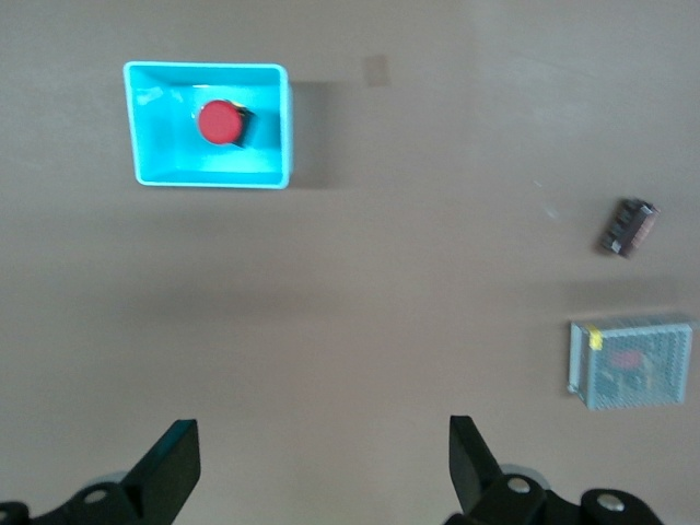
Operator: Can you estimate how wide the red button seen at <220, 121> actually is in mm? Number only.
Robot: 42
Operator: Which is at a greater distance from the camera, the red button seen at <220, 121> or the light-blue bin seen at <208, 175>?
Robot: light-blue bin
